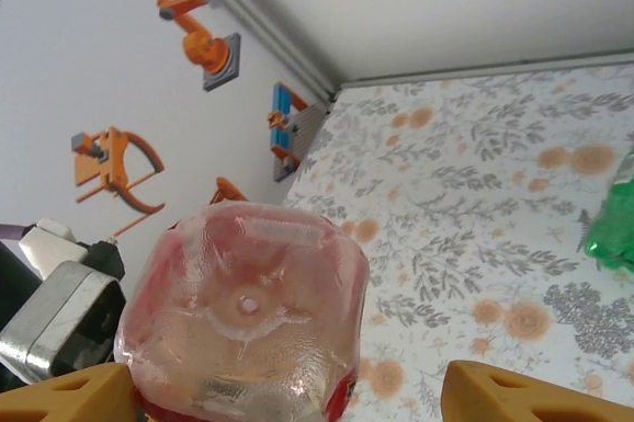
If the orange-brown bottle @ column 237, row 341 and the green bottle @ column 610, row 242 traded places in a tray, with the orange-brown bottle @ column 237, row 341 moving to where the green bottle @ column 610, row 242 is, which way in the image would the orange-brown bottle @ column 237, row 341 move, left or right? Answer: right
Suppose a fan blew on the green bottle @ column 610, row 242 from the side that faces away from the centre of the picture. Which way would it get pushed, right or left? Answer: left
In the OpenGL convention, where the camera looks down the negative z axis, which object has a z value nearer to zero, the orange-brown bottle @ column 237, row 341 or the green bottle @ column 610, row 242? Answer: the orange-brown bottle
